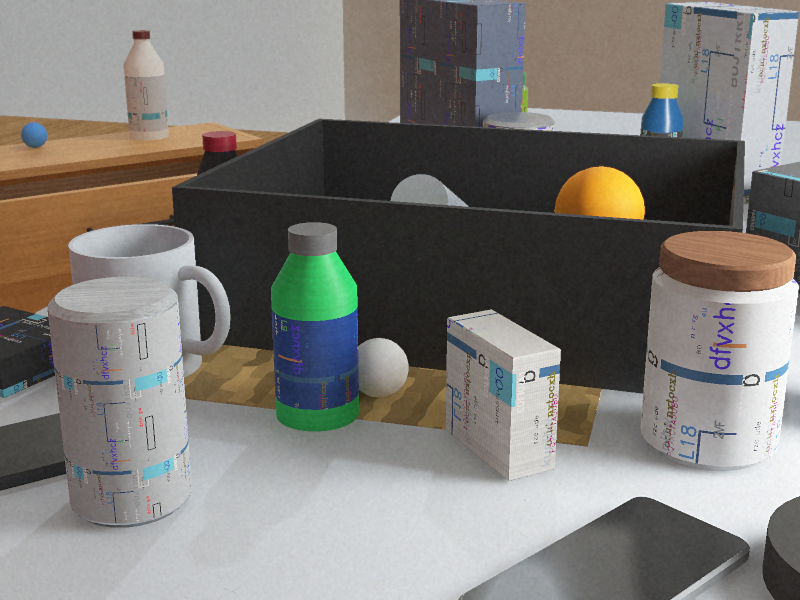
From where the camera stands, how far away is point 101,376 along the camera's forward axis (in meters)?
0.547

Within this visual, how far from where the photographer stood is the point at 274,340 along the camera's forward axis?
26.92 inches

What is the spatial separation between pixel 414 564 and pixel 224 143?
0.518 metres

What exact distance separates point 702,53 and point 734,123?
96 millimetres

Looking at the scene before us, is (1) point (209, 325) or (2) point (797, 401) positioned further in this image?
(1) point (209, 325)

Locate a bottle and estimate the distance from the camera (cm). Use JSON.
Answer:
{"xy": [315, 333], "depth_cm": 66.4}

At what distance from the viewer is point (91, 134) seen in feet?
19.144

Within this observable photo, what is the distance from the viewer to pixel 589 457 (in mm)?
655

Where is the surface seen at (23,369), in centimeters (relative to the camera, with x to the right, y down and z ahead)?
(-25.8, 4.8, 74.7)

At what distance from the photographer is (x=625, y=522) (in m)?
0.569

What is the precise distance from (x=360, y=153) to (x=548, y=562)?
23.66 inches

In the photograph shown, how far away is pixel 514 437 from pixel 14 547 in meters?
0.274

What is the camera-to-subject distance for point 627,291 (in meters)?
0.720

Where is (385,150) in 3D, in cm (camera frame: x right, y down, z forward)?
(-1.4, -14.4, 105.0)

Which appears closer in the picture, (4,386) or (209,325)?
(4,386)

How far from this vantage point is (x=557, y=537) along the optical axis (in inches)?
22.48

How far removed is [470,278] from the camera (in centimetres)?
75.0

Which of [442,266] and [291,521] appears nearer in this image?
[291,521]

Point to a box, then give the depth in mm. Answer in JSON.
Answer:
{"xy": [732, 75], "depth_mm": 1200}
